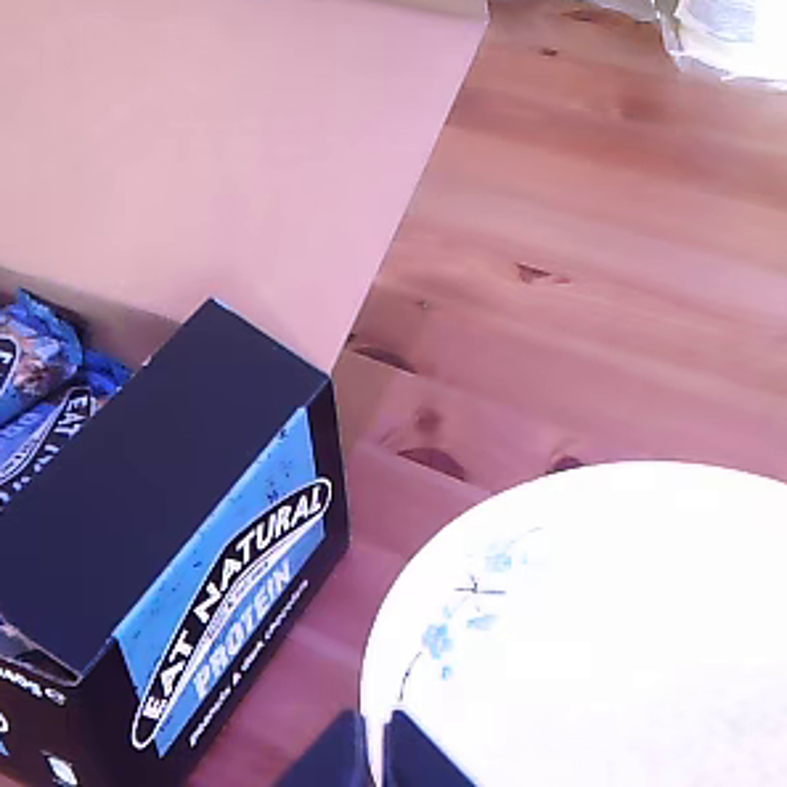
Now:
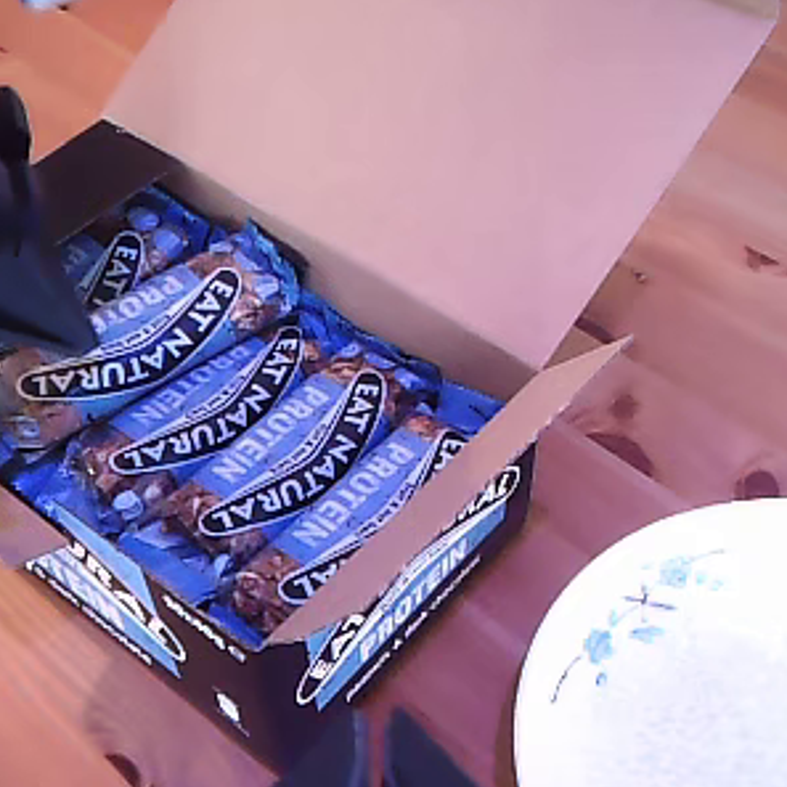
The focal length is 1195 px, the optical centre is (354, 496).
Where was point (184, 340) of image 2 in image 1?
out of view
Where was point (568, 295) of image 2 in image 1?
[341, 299]
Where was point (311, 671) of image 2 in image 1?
[143, 710]
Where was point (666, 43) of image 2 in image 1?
[391, 56]
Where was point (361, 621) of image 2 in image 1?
[189, 651]
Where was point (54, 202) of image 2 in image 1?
out of view
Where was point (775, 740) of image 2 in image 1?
[623, 698]
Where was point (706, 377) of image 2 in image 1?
[500, 382]
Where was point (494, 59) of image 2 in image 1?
[233, 97]
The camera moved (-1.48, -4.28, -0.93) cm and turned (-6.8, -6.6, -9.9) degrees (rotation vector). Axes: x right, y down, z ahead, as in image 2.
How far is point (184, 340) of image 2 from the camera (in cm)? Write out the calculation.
In image 1: out of view, so can't triangulate
Depth ≈ 44.5 cm
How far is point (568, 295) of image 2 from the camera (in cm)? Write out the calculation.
In image 1: (341, 299)
Lens distortion: small
Without the rotation = (341, 299) rotated by (6.8, 6.6, 9.9) degrees = (528, 161)
Parallax in y = 161 - 295 = -134 px
Pixels from centre = 161 - 496 = -335 px
Depth = (focal length * move down - pixels from centre * move ahead) / parallax = (1195 * (-4.28) - (-335) * (-0.93)) / (-134) = (-5114.6 - 311.55) / (-134) = -5426.15 / (-134) = 40.5 cm
